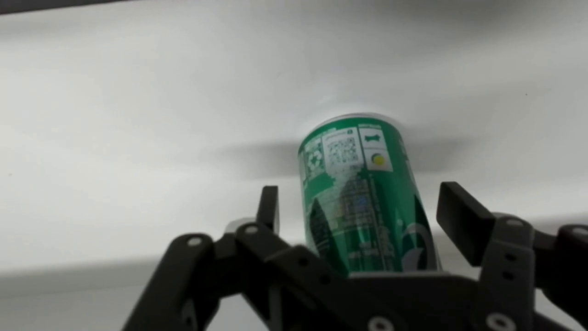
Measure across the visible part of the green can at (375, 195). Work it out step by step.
True span ≈ 5.4 cm
Edges: (303, 213), (416, 186)
Span in pixels = √((416 - 303)² + (213 - 186)²) = 116 px
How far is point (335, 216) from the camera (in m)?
0.141
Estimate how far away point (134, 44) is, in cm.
13.1
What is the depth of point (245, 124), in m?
0.171
